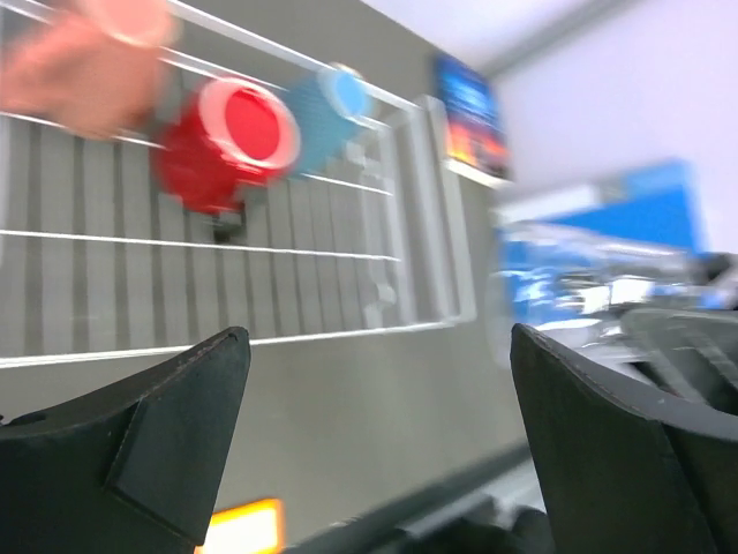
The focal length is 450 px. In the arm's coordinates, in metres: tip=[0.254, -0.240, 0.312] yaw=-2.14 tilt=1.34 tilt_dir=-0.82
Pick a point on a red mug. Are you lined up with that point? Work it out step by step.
Red mug: at (234, 137)
Spot straight below the gripper: (100, 397)
Gap right in the picture ≈ 0.014 m
Gap up in the picture ≈ 0.174 m
Picture right, in the arm's axes = (cos(yaw), sin(yaw)) = (cos(-2.14), sin(-2.14)) = (-0.539, -0.842)
Picture up, in the arm's axes = (-sin(yaw), cos(yaw)) = (0.842, -0.539)
Move = gap right * picture right + gap up * picture up = 0.014 * (-0.539, -0.842) + 0.174 * (0.842, -0.539) = (0.139, -0.106) m
Target = tip + move = (0.254, -0.240) + (0.139, -0.106) = (0.393, -0.346) m
Length of the move = sqrt(0.139^2 + (-0.106)^2) = 0.175 m
Lined up (within 0.02 m)? 0.175 >= 0.02, so no
